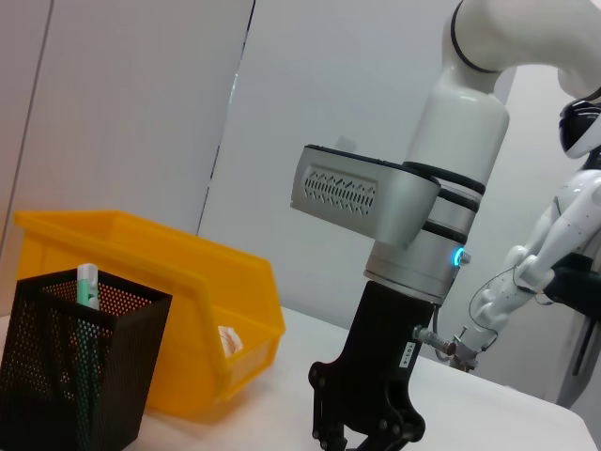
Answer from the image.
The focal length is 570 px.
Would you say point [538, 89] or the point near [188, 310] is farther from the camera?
point [538, 89]

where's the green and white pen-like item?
It's standing inside the black mesh holder.

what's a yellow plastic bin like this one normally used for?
It's normally used for storing or sorting parts and other small items.

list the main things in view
robot arms, black gripper, yellow bin, black mesh holder, pen-like item, white table

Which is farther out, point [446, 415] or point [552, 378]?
point [552, 378]

